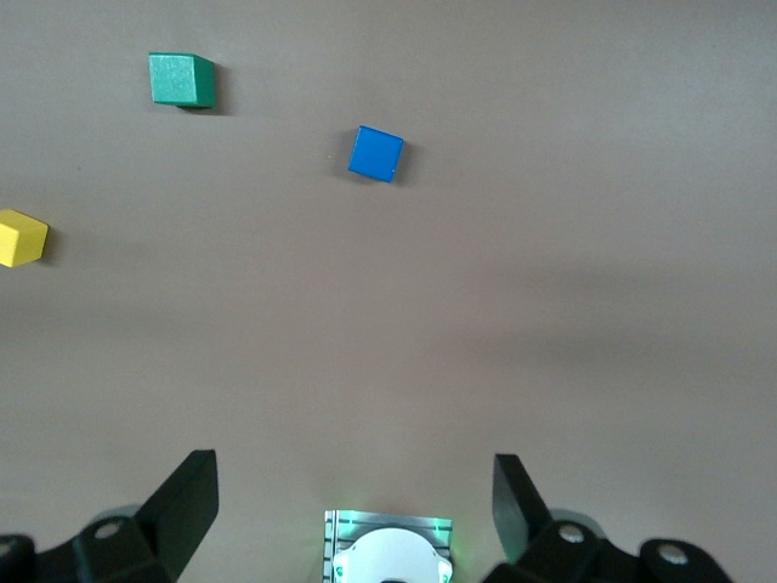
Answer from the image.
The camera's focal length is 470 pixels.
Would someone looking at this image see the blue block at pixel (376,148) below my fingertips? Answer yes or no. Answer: No.
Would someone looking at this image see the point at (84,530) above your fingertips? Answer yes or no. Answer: No.
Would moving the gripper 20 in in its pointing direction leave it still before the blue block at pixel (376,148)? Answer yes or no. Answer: No.
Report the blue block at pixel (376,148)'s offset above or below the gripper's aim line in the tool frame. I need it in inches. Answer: Estimate: 6.9 in up.
